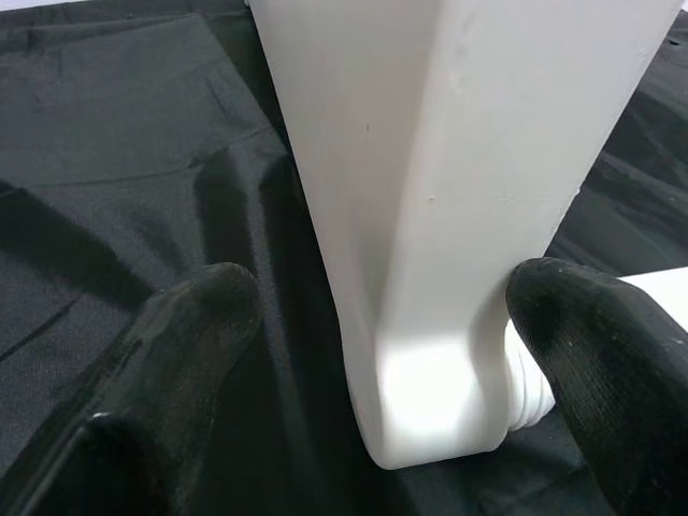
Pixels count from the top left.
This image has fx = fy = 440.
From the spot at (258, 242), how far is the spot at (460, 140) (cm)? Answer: 14.1 cm.
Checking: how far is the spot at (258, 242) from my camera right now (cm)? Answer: 19.9 cm.
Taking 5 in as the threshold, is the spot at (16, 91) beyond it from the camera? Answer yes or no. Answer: Yes.
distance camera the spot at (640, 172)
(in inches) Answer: 10.2 in.
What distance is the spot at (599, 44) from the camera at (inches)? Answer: 2.6 in.
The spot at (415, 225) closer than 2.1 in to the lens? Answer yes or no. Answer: No.
